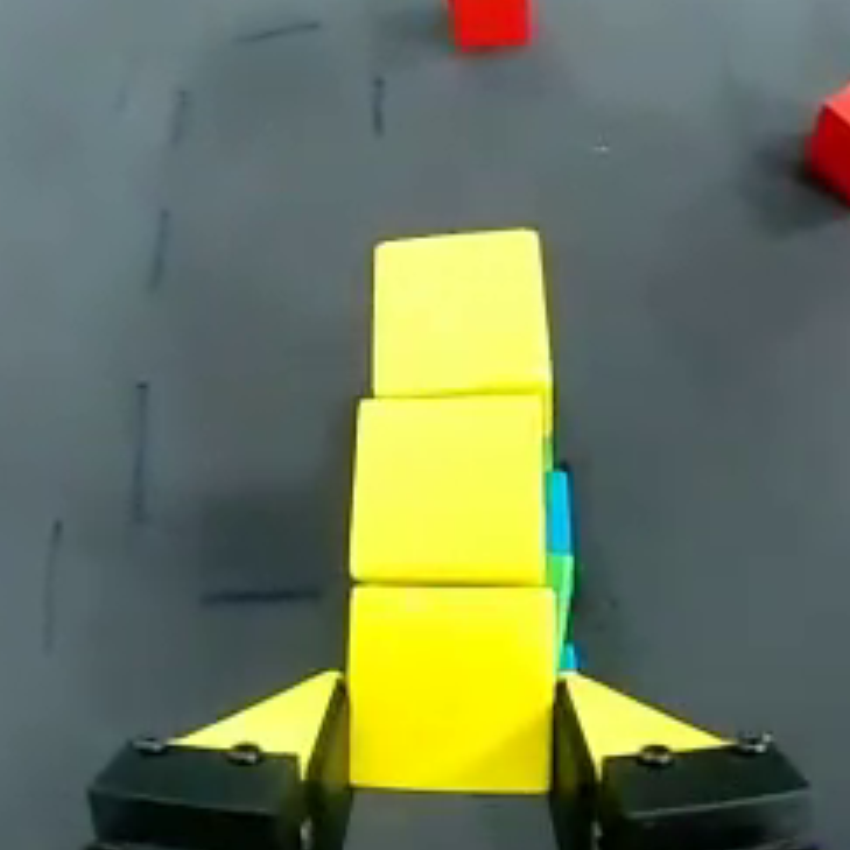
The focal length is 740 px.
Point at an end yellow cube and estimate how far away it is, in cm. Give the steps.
Position in the image: (456, 299)
Edge pixels: (376, 330), (547, 330)
Apparent span = 547 - 376 = 171 px
Actual span ~ 3.0 cm
Depth = focal length * actual span / apparent span = 740 * 3.0 / 171 = 13.0 cm
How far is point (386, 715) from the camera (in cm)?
9.9
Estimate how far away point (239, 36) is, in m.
0.292
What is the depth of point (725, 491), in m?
0.197
